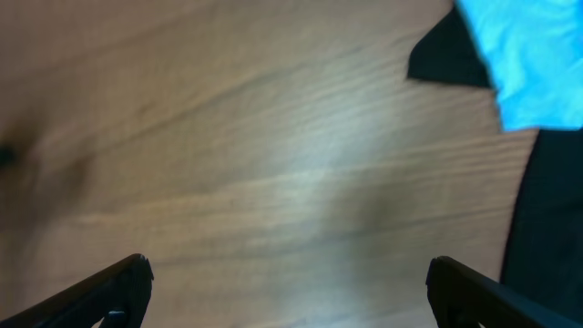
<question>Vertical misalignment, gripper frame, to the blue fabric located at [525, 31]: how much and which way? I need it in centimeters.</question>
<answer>Up 6.9cm.</answer>
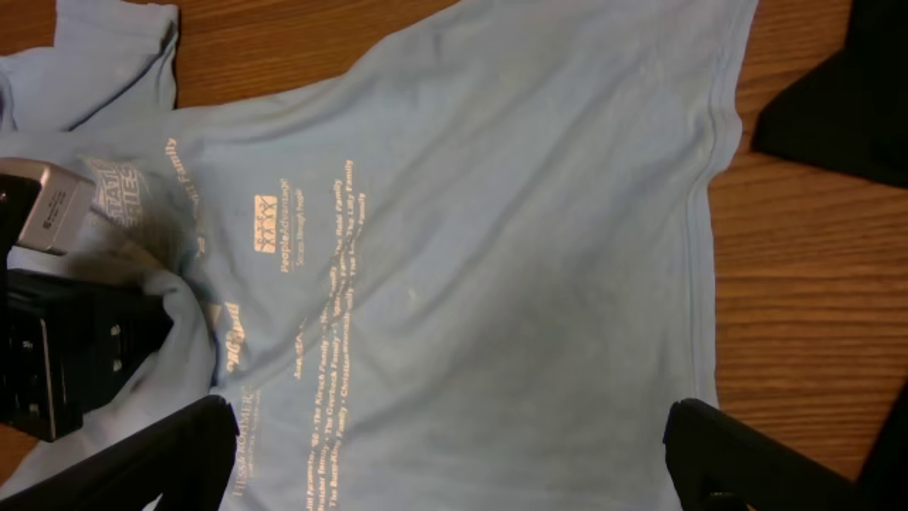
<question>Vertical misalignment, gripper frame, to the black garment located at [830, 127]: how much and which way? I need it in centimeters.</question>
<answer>Up 2.8cm.</answer>
